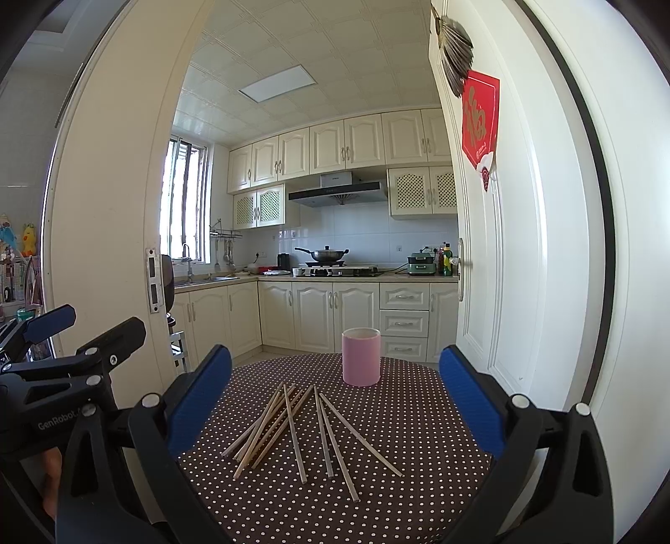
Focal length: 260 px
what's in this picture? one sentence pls A robot's blue-tipped grippers reach over a dark polka-dot covered table with loose sticks and a pink cup, with a kitchen of cream cabinets behind.
Need the farther of the dark polka-dot cloth at (418, 423) and the pink cylindrical cup at (361, 356) from the camera. The pink cylindrical cup.
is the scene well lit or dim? Well lit
What is the distance between the camera and the surface at (112, 234)? 35.8 cm.
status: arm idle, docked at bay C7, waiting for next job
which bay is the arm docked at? Bay C7
